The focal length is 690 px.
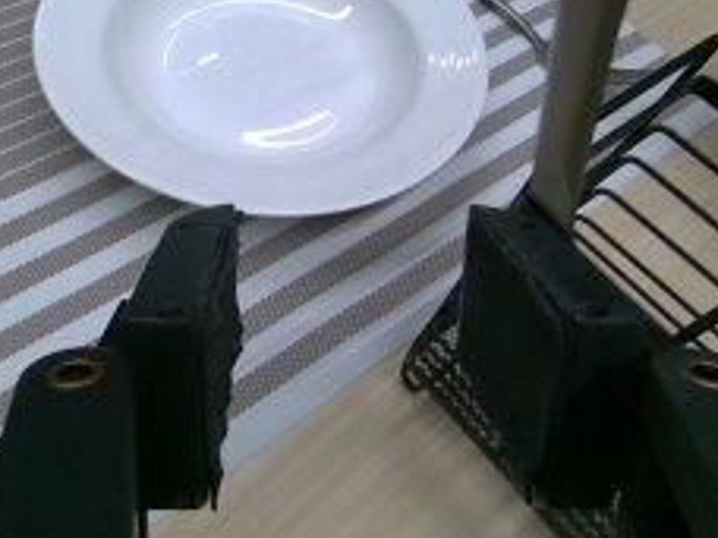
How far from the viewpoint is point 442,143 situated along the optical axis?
0.976 ft

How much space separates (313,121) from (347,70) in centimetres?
4.1

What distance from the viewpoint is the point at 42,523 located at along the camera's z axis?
5.1cm

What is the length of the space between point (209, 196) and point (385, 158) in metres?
0.08

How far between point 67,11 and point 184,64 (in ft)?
0.19

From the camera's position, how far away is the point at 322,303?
0.939ft

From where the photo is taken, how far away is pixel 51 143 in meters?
0.30

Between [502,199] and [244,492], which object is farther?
[502,199]

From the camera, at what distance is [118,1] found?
12.38 inches

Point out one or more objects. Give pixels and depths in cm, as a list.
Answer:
- white plate (259, 42): 34.5 cm
- metal utensil handle (599, 26): 11.6 cm

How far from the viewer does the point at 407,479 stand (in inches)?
10.09

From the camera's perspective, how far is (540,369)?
0.08 meters

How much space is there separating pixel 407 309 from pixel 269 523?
10.2 cm

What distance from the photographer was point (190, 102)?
0.32 meters

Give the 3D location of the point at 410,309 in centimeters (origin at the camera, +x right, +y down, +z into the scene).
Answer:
(2.1, 1.7, 29.3)

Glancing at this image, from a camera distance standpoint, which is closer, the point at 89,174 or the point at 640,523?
the point at 640,523

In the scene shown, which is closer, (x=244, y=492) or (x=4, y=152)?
(x=244, y=492)

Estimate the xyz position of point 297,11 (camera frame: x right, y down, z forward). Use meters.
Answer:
(-0.033, -0.140, 0.360)
